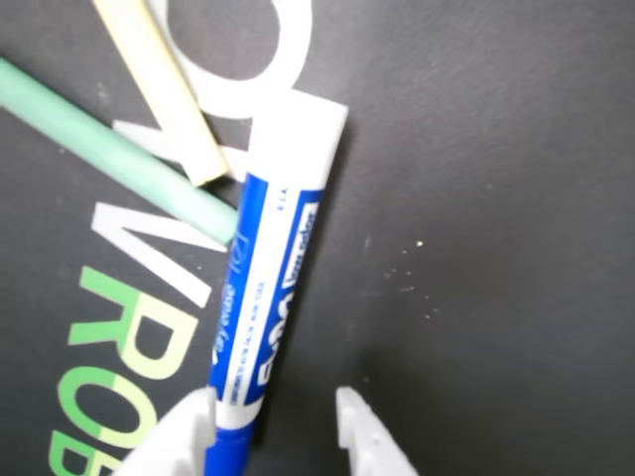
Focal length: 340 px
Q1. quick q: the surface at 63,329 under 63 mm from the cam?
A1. no

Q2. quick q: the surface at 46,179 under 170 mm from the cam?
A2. yes

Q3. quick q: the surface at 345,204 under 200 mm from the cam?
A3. yes

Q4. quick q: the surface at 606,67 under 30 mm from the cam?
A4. no

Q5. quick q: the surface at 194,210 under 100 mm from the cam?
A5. yes

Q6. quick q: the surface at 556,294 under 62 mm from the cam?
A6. no

